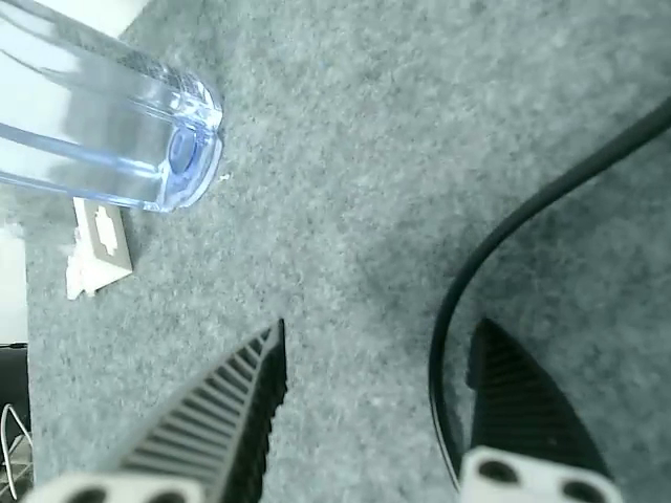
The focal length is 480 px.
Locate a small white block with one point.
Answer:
(100, 246)

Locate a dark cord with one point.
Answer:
[445,313]

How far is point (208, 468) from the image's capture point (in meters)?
0.079
